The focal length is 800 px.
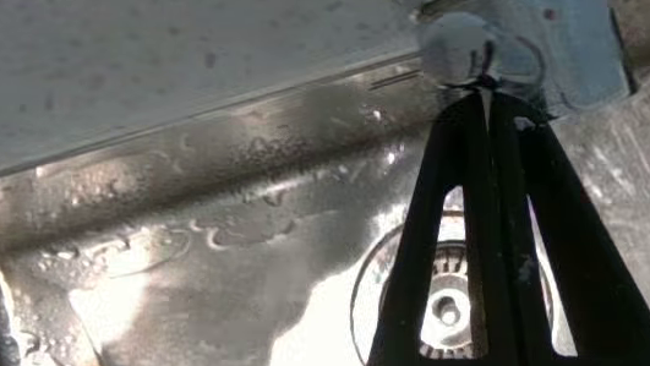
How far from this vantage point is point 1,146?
0.786 ft

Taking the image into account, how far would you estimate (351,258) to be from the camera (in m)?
0.451

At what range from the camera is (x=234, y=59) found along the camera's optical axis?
0.240m

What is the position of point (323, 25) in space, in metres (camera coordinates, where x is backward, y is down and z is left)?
(-0.240, -0.048, 0.000)

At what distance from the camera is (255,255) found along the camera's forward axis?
0.452m

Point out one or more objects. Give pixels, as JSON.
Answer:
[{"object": "stubby lever handle", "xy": [459, 50]}]

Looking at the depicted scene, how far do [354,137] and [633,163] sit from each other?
0.539 ft

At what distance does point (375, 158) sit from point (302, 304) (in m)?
0.090

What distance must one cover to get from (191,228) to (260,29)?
9.00 inches

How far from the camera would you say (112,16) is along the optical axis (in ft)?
0.790

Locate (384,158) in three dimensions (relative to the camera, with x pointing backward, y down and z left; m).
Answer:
(-0.449, -0.014, -0.034)

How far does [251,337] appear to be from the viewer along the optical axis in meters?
0.453

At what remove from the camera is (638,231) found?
1.469 ft

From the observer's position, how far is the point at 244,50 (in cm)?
24.0
